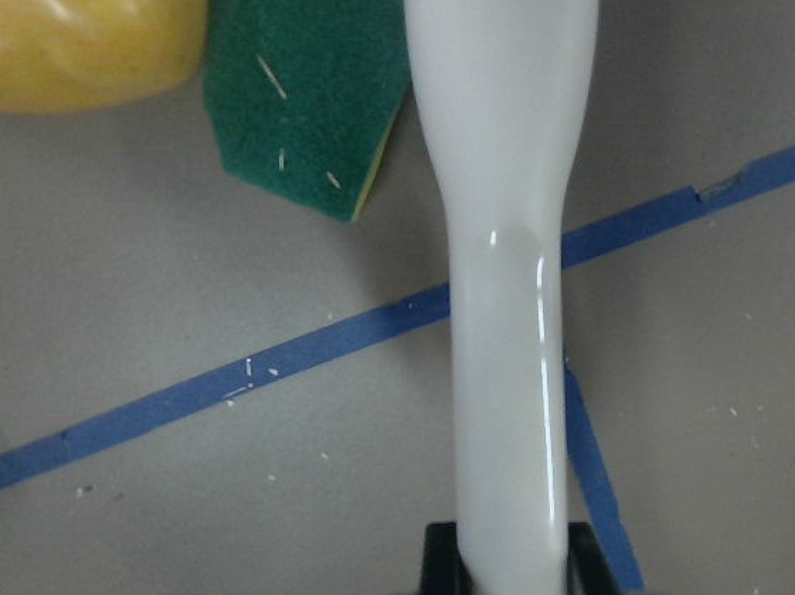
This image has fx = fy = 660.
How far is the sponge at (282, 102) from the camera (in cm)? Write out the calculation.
True span ≈ 5.0 cm
Edge pixels: (205, 102), (401, 102)
Span in the image = 401 − 205 = 196 px
Distance = focal length × true span ÷ span in the image = 660 × 5.0 ÷ 196 = 16.8 cm
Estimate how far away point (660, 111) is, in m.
0.182
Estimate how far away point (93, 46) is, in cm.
14.4
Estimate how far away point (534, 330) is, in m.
0.136
